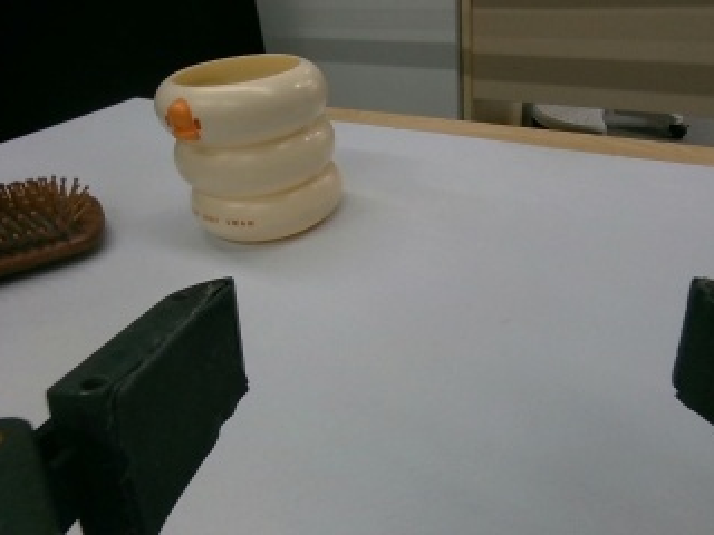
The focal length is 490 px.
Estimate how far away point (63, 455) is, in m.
0.057
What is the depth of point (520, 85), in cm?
143.1
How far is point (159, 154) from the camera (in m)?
0.465
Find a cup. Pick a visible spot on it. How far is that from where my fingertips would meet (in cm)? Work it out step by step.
Where the fingertips would meet: pixel (452, 295), depth ≈ 11.2 cm
Cup: pixel (253, 143), depth ≈ 27.8 cm
Ahead = object depth - fingertip depth = 27.8 - 11.2 = 16.6 cm
Right of the fingertips ≈ -10.1 cm
Down from the fingertips ≈ -7.7 cm
Total distance = √(ahead² + right² + down²) = √(16.6² + (-10.1)² + (-7.7)²) = 20.9 cm
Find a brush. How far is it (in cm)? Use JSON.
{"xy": [14, 228], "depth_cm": 30.1}
